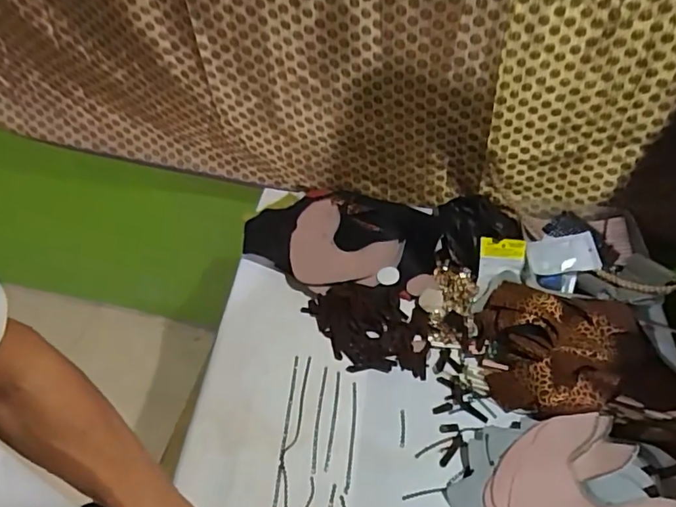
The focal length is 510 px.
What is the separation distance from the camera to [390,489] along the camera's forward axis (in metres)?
0.634

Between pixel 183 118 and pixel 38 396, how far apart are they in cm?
72.3

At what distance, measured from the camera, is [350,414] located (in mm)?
693

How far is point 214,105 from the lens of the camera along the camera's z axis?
3.030ft

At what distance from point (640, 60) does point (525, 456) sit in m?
0.557

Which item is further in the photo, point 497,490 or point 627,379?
point 627,379

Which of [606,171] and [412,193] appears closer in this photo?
[606,171]

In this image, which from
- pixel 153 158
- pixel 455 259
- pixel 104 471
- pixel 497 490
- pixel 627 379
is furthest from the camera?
pixel 153 158

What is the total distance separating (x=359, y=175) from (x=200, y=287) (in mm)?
793

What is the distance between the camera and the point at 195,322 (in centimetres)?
166.5

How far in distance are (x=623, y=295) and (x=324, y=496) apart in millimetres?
516

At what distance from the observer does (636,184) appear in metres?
0.884

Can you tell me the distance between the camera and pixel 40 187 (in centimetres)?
131.2

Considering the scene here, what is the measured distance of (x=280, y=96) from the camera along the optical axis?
0.888 metres

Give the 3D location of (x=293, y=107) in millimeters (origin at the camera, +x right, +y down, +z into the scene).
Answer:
(-79, -260, 903)

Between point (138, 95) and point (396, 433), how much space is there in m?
0.778

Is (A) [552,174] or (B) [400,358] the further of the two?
(A) [552,174]

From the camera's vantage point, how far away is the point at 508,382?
68.9 centimetres

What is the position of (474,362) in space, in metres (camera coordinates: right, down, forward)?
(0.199, 0.158, 0.741)

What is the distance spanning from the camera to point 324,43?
2.619 ft

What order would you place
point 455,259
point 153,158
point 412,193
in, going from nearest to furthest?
1. point 455,259
2. point 412,193
3. point 153,158

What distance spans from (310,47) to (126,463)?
25.58 inches

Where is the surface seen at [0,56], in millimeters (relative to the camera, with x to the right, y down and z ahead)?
(-666, -388, 1003)
